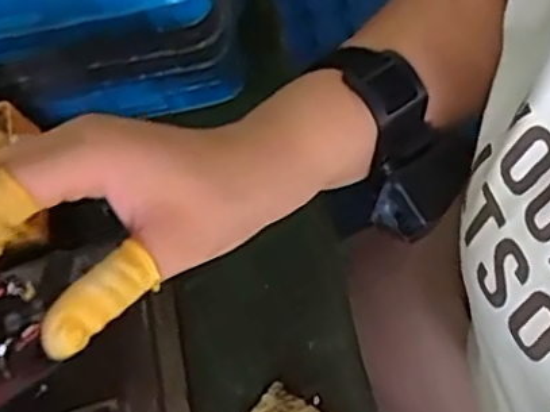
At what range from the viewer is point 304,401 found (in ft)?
1.265

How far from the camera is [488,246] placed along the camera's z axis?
12.37 inches

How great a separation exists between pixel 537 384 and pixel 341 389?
0.112 metres

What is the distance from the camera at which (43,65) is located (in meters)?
0.437

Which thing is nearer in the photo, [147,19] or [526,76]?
[526,76]

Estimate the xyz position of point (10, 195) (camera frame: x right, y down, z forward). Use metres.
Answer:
(-0.094, -0.004, 0.302)

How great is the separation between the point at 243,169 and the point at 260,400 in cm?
12.8

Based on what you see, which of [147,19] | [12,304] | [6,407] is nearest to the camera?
[12,304]

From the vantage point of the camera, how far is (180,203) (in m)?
0.312

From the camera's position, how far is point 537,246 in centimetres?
29.0

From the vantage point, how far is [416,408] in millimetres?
556

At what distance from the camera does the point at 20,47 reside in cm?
42.1

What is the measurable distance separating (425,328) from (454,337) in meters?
0.022

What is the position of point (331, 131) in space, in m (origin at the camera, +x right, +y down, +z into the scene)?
(0.026, -0.033, 0.358)

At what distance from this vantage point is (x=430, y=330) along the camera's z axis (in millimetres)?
562

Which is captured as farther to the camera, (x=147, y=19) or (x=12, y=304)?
(x=147, y=19)

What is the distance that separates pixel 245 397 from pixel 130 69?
183 mm

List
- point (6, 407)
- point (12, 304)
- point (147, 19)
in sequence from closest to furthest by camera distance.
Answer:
1. point (12, 304)
2. point (6, 407)
3. point (147, 19)

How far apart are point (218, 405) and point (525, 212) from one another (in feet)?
0.622

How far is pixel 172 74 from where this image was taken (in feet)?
1.485

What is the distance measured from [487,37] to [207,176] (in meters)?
0.184

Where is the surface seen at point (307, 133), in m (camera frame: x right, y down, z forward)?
(0.015, -0.032, 0.352)
